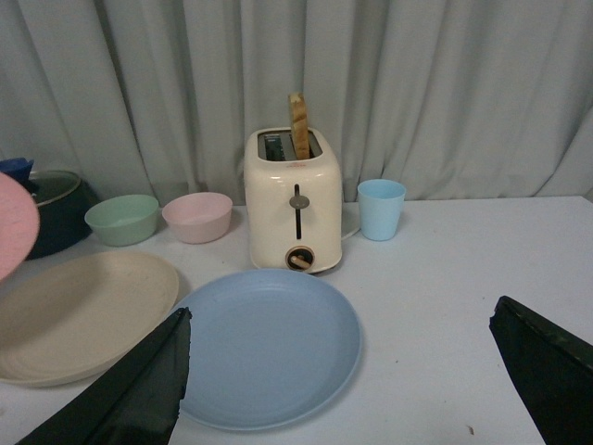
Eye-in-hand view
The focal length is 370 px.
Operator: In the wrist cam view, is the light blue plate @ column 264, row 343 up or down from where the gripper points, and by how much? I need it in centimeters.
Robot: About 26.1 centimetres down.
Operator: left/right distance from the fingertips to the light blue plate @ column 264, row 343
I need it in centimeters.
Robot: About 4.6 centimetres to the left.
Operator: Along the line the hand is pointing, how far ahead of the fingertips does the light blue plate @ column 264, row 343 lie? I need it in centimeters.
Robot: It's 22.6 centimetres.
